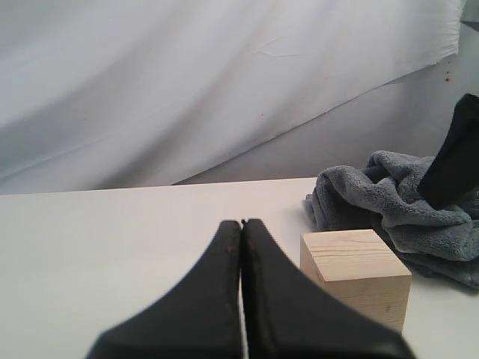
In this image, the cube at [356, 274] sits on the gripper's right.
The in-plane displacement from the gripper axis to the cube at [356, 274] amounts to 7.7 cm to the right and 8.3 cm down.
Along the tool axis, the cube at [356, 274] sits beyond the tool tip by 10.3 cm.
